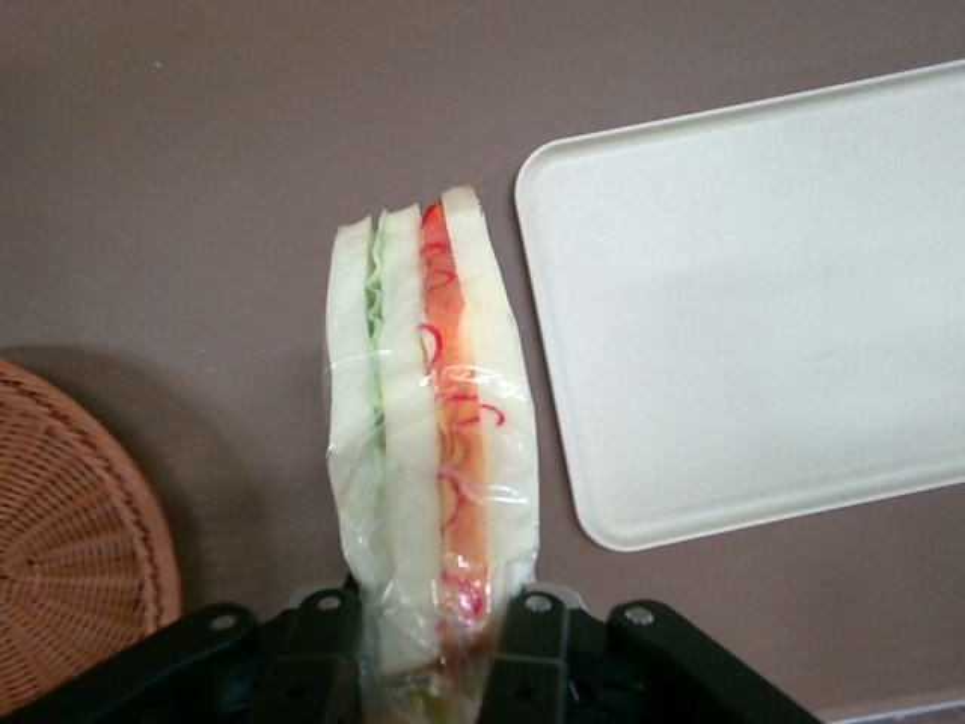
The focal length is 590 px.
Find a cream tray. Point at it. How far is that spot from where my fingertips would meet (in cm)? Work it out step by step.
Where the fingertips would meet: at (443, 557), depth ≈ 16.3 cm
Cream tray: at (753, 303), depth ≈ 38.1 cm
Ahead = object depth − fingertip depth = 38.1 − 16.3 = 21.8 cm
Right of the fingertips ≈ 18.6 cm
Down from the fingertips ≈ -9.6 cm
Straight-line distance = √(ahead² + right² + down²) = √(21.8² + 18.6² + (-9.6)²) = 30.2 cm
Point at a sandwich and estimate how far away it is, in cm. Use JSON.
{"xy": [430, 454], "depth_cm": 12.6}
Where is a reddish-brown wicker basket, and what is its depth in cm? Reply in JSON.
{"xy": [70, 558], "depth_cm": 36.6}
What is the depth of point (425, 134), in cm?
37.3
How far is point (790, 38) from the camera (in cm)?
37.3
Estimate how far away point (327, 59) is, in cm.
37.0
